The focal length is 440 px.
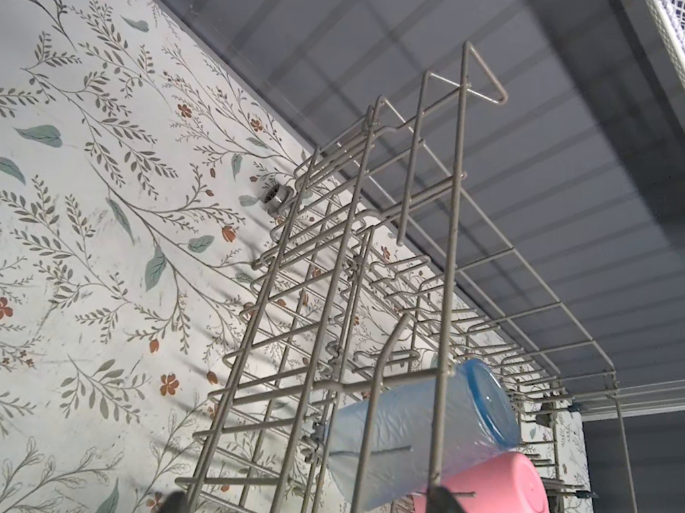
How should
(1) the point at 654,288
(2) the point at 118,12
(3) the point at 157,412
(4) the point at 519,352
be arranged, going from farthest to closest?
(4) the point at 519,352 → (1) the point at 654,288 → (2) the point at 118,12 → (3) the point at 157,412

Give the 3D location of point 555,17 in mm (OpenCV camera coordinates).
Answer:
(205, -218, 454)

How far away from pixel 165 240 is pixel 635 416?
3.127 feet

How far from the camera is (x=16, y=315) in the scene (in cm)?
28.3

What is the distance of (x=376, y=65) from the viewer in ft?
1.699

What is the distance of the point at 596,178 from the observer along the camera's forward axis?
1.906 ft

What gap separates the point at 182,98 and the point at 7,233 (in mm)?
216

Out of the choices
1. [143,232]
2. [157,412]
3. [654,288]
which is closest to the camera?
[157,412]

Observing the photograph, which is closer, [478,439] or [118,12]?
[478,439]

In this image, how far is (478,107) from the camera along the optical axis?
21.12 inches

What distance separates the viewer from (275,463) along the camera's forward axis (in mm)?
393

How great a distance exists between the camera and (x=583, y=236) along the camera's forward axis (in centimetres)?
65.6

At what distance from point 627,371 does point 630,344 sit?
0.090 m

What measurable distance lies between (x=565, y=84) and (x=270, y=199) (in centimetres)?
33.9

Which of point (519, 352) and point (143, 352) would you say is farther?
point (519, 352)

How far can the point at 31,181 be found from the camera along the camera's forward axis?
31.6 cm

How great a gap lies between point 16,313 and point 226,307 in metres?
0.166

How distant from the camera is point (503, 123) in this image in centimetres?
54.7

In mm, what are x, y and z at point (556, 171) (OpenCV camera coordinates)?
(266, -100, 584)

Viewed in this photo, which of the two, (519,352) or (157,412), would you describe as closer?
(157,412)

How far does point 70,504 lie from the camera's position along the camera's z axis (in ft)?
0.893

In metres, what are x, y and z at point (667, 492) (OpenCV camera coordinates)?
(0.560, 0.385, 0.818)

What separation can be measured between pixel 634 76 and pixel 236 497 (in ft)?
1.770
